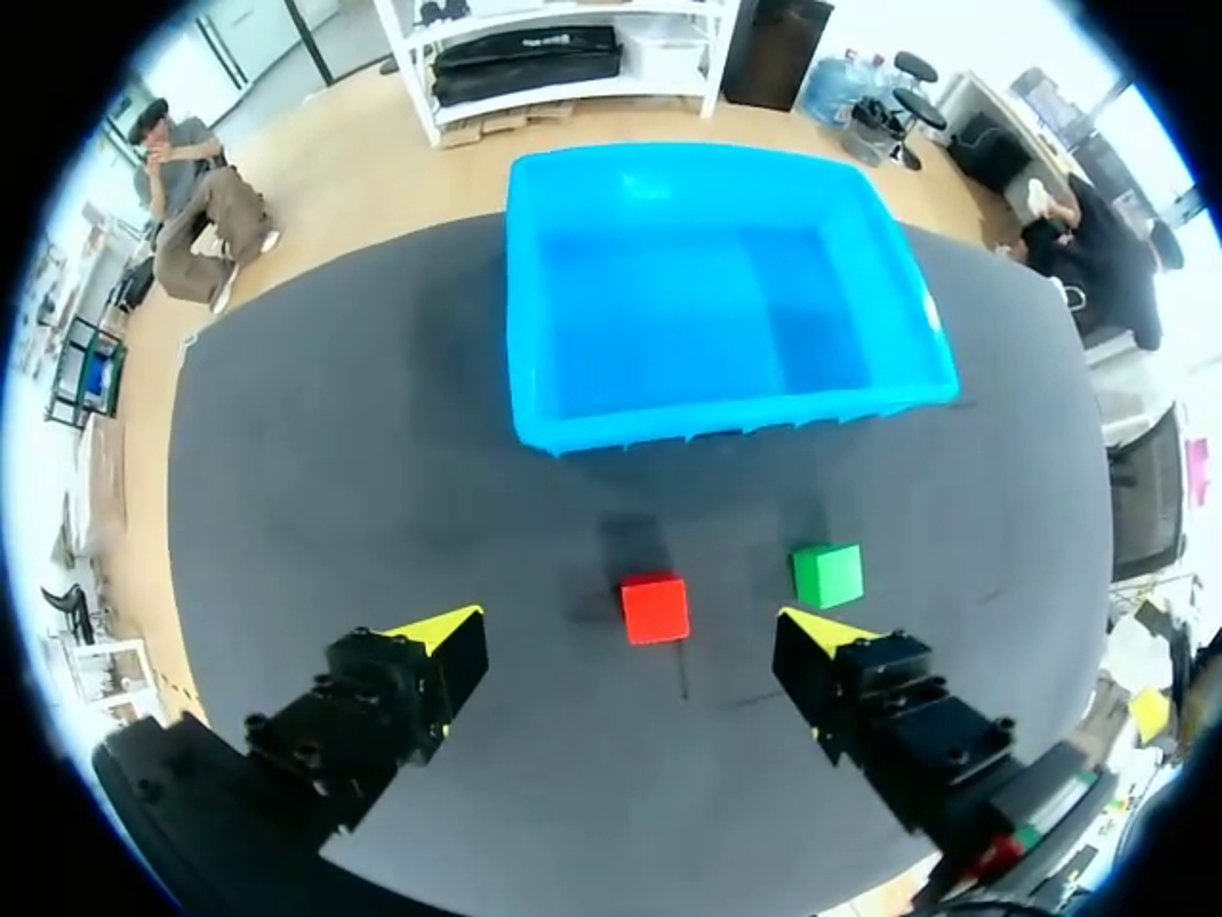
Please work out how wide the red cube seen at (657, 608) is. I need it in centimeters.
3.1cm
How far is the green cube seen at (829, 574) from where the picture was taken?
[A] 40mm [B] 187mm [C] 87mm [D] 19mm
[B]
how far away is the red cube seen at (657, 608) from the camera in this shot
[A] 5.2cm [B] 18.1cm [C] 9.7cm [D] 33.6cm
[B]
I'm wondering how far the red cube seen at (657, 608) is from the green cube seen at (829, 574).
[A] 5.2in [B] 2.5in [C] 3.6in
[C]
